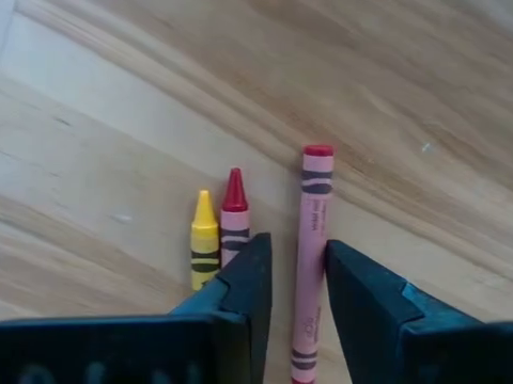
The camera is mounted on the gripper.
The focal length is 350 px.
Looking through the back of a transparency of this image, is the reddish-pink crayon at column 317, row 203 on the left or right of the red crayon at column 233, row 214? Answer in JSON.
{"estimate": "left"}
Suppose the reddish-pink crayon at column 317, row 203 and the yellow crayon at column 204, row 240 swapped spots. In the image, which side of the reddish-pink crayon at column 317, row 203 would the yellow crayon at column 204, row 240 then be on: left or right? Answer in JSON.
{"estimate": "right"}
